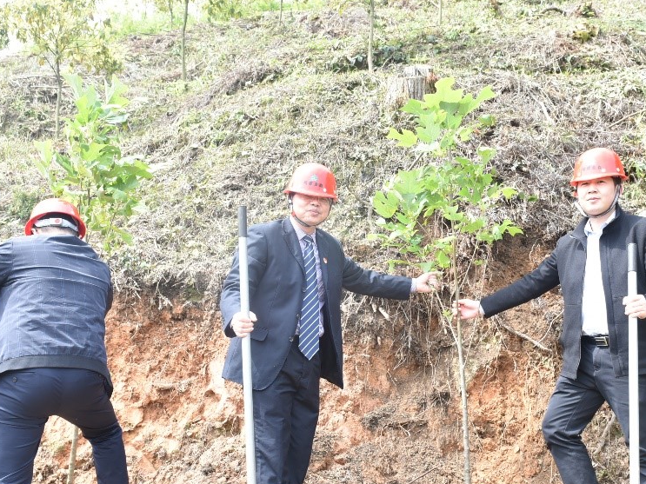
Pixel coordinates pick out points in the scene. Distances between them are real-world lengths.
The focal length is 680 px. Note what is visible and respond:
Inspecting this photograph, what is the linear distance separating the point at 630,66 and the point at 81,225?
6498mm

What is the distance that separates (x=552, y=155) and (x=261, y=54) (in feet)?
24.0

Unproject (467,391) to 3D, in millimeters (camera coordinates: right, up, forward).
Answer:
(1090, -1128, 4994)

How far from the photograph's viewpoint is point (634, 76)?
24.0 feet

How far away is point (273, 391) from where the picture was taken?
3733 mm

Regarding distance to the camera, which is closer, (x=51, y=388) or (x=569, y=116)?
(x=51, y=388)

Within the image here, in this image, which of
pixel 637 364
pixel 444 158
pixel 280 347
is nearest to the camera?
pixel 637 364

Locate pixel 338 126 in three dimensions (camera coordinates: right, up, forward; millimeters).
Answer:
(179, 1206, 7276)

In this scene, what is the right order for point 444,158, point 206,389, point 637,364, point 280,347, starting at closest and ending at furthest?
point 637,364 < point 280,347 < point 444,158 < point 206,389

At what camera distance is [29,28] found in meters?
11.2

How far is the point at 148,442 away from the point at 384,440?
1.89 meters

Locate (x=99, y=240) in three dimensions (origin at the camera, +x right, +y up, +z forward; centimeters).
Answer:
(-218, 0, 697)

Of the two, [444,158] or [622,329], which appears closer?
[622,329]

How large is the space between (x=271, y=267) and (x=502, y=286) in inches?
90.3

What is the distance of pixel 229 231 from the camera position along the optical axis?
21.2 ft

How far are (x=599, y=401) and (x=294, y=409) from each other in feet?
5.78

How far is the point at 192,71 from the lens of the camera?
1403 centimetres

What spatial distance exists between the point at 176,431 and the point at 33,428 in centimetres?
187

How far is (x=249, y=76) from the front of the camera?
1028 centimetres

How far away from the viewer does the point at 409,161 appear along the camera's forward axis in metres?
6.47

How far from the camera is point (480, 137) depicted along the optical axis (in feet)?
20.9

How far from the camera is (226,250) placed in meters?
6.16

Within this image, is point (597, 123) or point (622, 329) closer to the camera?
point (622, 329)
